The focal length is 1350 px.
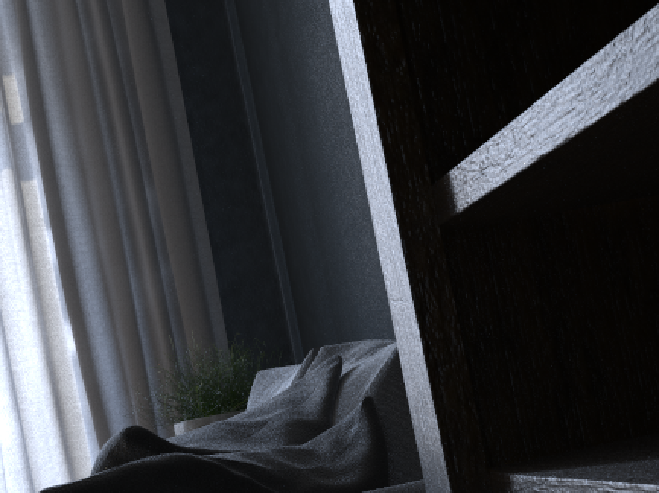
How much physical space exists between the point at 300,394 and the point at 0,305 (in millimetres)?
2613

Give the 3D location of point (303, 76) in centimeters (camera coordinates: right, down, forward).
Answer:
(-7, -45, 362)

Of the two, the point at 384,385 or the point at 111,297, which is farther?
the point at 111,297

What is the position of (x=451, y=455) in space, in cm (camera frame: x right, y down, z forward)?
(10, 16, 105)

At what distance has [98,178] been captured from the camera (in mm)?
4404

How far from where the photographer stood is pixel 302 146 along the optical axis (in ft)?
12.5

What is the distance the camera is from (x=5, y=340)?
4.29m

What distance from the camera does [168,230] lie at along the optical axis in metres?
4.42

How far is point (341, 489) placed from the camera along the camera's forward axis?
1475mm

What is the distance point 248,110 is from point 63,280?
897 mm

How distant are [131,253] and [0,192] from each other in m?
0.46

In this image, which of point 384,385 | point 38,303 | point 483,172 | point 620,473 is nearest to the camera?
point 620,473

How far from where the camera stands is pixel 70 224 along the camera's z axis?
4.37 metres

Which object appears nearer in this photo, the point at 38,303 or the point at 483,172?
the point at 483,172

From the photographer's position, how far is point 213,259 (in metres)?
4.64

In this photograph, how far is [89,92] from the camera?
443 cm

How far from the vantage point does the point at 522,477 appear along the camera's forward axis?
0.96 metres

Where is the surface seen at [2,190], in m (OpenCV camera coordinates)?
(-1.06, -0.18, 4.37)

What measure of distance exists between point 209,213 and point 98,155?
1.51 ft

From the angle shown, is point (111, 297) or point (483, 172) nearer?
point (483, 172)

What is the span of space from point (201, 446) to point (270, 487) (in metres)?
0.19

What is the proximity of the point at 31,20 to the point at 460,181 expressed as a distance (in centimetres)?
368

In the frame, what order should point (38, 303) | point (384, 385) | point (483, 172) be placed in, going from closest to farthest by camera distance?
point (483, 172) → point (384, 385) → point (38, 303)
